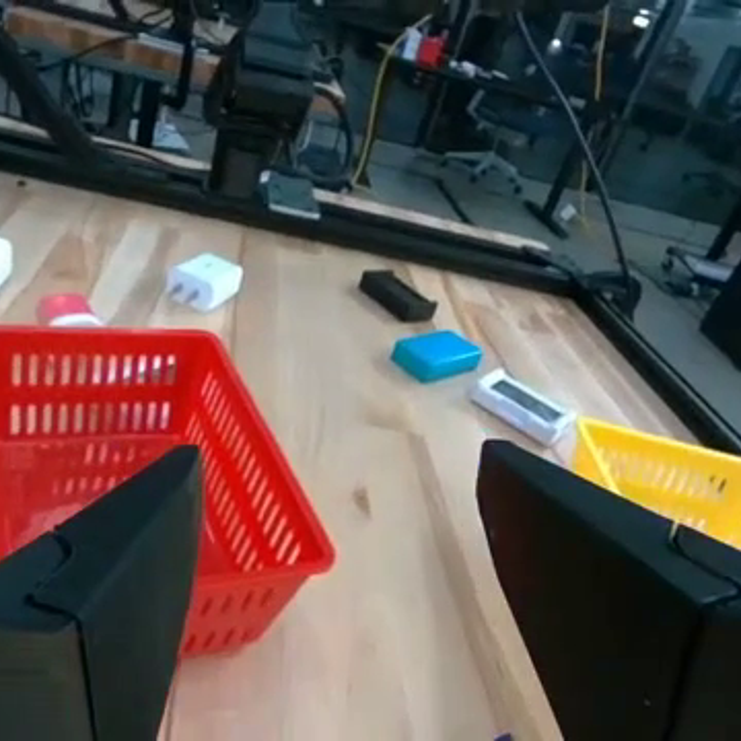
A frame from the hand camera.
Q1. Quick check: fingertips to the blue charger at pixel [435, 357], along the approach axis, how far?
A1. About 34.6cm.

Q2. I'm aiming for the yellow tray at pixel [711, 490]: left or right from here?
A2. Right.

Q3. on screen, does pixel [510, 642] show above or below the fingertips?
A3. Below.

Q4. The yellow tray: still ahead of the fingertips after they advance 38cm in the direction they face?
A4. No.

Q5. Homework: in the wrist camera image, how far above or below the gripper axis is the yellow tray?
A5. Down: 13.4cm.

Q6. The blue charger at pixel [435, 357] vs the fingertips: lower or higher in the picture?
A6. Higher.

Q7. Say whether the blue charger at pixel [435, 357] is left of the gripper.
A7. No.

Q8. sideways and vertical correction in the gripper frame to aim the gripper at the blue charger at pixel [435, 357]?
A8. Right: 8.8cm, down: 10.5cm.

